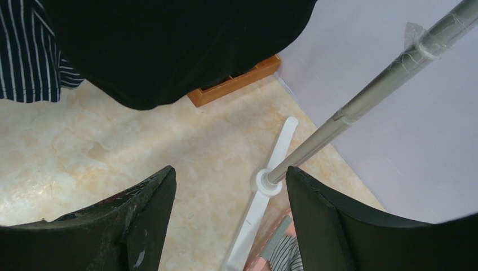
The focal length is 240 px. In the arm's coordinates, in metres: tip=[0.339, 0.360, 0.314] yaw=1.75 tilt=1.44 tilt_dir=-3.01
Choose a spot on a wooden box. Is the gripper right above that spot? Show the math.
Wooden box: at (201, 96)
Going straight down, the gripper lands at: (164, 244)
Offset right in the image ≈ 0.024 m
Offset up in the image ≈ 0.270 m
Image right, in the arm's axes = (cos(yaw), sin(yaw)) = (cos(1.75), sin(1.75)) = (-0.178, 0.984)
Image up, in the arm's axes = (-sin(yaw), cos(yaw)) = (-0.984, -0.178)
Move = offset right * image right + offset up * image up = 0.024 * (-0.178, 0.984) + 0.270 * (-0.984, -0.178) = (-0.270, -0.024) m
Goal = tip + move = (0.339, 0.360) + (-0.270, -0.024) = (0.069, 0.336) m
Distance to move = sqrt((-0.270)^2 + (-0.024)^2) = 0.271 m
Lined up (within 0.02 m)? 0.271 >= 0.02, so no
